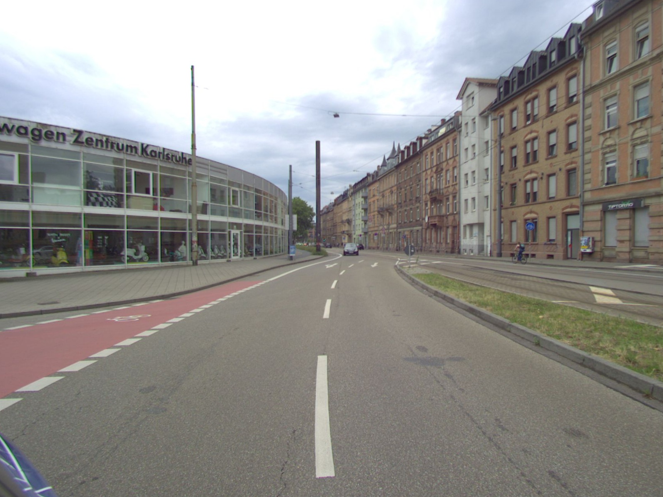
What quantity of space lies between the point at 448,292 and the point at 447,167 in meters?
44.1

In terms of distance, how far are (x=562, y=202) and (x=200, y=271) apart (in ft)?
86.3

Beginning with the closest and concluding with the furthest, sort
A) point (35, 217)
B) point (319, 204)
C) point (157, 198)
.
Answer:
point (35, 217) < point (157, 198) < point (319, 204)

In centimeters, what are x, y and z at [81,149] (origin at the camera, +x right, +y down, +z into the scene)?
(-1300, -500, 2180)

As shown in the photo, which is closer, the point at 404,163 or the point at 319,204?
the point at 319,204

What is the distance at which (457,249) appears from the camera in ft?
141

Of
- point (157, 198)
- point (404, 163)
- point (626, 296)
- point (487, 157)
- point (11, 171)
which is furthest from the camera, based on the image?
point (404, 163)

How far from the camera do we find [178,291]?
14.1 meters

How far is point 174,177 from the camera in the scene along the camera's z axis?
2821 cm

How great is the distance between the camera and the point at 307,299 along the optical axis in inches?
457

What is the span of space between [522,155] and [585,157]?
7585 millimetres

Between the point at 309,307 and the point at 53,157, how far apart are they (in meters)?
19.4

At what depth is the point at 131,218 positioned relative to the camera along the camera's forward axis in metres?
24.8

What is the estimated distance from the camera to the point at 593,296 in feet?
34.0

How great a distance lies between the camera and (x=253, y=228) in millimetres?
35725

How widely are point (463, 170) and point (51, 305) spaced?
4241 cm

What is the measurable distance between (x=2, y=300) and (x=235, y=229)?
20367 millimetres

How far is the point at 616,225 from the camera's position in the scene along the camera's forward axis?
2594 cm

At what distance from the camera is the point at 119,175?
27.3 metres

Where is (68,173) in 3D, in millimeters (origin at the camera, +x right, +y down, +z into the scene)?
(-14869, -4117, 23786)

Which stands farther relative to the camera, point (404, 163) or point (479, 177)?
point (404, 163)

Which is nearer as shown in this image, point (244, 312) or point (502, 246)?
point (244, 312)

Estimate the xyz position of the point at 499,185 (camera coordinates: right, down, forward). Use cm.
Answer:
(1559, -575, 3832)
